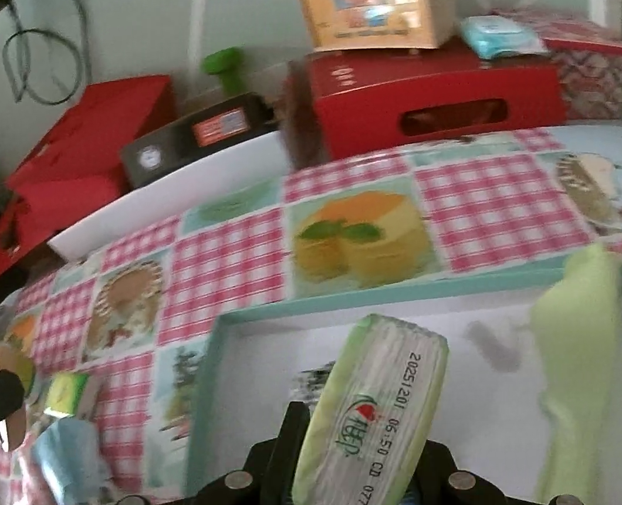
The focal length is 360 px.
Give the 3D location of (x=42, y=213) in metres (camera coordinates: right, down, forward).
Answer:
(-0.425, -0.083, 0.455)

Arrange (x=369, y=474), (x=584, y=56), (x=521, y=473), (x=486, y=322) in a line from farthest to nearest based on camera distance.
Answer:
(x=584, y=56) > (x=486, y=322) > (x=521, y=473) > (x=369, y=474)

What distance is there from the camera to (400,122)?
41.8 cm

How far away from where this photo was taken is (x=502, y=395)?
6.78 inches

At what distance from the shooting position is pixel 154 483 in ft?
0.667

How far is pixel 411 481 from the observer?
7.2cm

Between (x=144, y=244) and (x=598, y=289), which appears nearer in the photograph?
(x=598, y=289)

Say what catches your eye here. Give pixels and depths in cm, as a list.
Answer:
- green tissue pack (371, 429): 6.9 cm

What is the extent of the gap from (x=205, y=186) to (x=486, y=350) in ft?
1.194

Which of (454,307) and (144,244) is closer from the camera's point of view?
(454,307)

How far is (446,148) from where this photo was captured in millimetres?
339

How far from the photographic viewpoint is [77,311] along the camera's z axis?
1.208 feet

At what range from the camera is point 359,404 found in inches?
2.82

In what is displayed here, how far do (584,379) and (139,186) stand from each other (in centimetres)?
48.9

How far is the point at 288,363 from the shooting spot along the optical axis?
0.232 m

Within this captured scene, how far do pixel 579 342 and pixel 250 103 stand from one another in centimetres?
39.4

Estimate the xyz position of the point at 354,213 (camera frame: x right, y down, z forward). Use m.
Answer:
(0.037, -0.034, 0.310)

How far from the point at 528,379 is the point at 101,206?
527 millimetres
